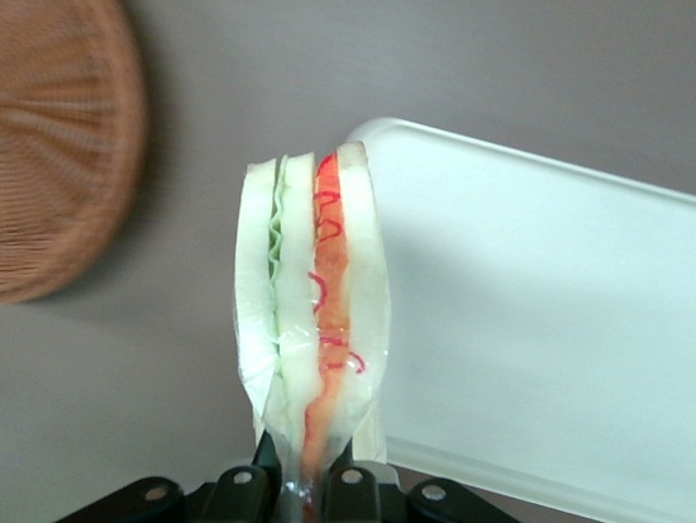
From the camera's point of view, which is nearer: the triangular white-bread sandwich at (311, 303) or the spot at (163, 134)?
triangular white-bread sandwich at (311, 303)

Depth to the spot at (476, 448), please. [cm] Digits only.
40.0

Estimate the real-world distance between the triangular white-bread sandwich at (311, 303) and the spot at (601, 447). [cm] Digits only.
35.1

